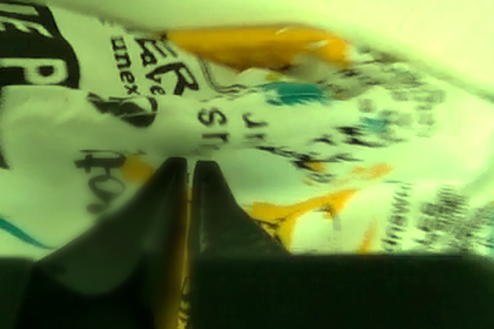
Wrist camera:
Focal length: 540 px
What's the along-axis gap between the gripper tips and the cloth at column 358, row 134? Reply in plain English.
0.009 m along the approach axis.
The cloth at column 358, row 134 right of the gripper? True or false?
True
